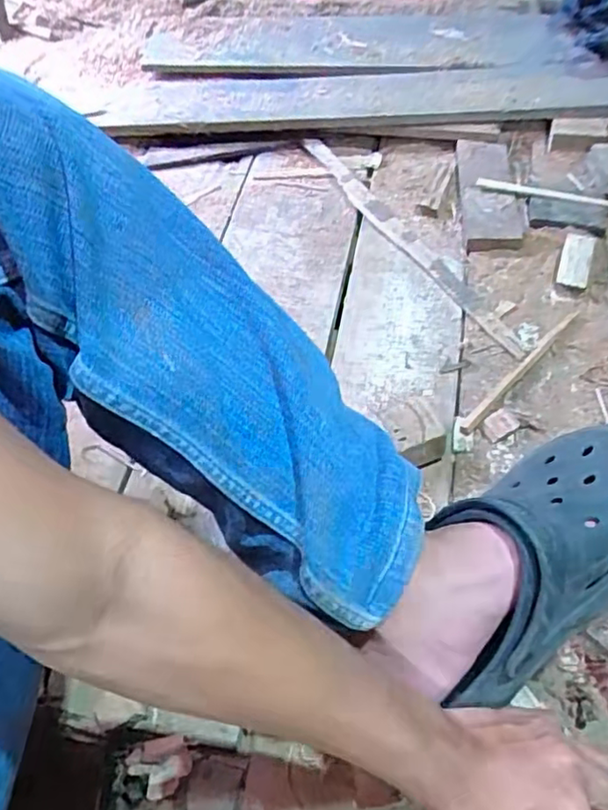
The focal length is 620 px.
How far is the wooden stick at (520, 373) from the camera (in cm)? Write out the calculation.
Endpoints: (579, 312), (460, 432)
True span ≈ 19.2 cm
Apparent span = sqrt((579 - 460)^2 + (432 - 312)^2) = 169 px
Depth = focal length * true span / apparent span = 620 * 19.2 / 169 = 70.4 cm
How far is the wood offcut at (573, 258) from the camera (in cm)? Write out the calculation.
Endpoints: (581, 234), (570, 289)
True span ≈ 7.1 cm
Apparent span = sqrt((581 - 570)^2 + (289 - 234)^2) = 56 px
Depth = focal length * true span / apparent span = 620 * 7.1 / 56 = 78.6 cm
